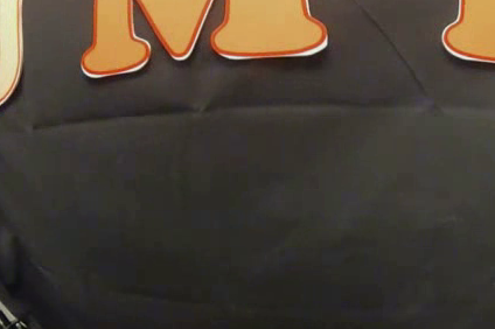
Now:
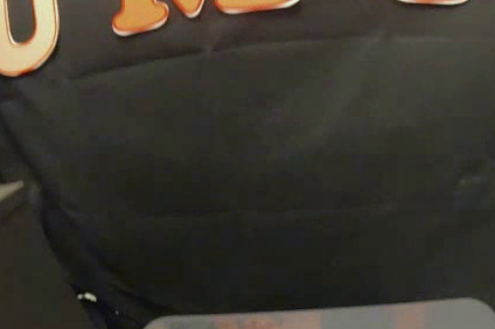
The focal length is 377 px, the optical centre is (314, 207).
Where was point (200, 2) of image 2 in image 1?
[192, 41]
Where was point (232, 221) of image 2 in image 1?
[222, 313]
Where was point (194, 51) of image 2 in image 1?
[182, 109]
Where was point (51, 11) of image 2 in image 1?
[16, 37]
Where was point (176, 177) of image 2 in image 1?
[156, 260]
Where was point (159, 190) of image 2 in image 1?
[136, 270]
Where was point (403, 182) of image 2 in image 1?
[430, 285]
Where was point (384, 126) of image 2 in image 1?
[417, 220]
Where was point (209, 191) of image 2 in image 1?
[195, 280]
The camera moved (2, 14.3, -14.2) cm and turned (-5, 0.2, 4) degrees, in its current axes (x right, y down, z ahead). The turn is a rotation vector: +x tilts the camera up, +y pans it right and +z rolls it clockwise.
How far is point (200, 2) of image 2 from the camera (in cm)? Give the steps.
Match in image 1: (192, 41)
Lens distortion: too large to triangulate
Estimated depth ≈ 57.5 cm
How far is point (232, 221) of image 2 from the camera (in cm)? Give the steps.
Match in image 1: (222, 313)
Lens distortion: too large to triangulate
Estimated depth ≈ 81.0 cm
